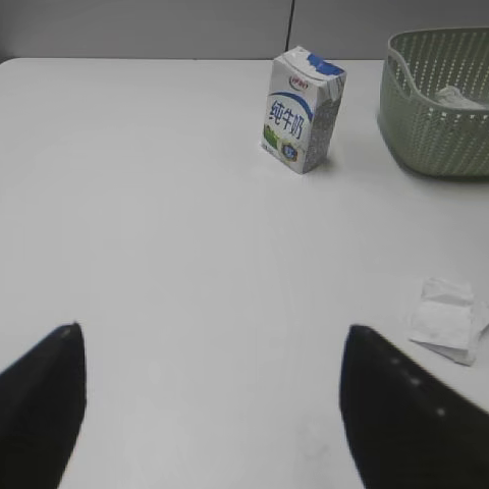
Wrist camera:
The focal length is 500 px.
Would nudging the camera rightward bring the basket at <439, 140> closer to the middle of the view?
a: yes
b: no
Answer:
a: yes
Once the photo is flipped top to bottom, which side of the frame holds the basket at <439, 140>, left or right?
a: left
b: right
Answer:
b: right
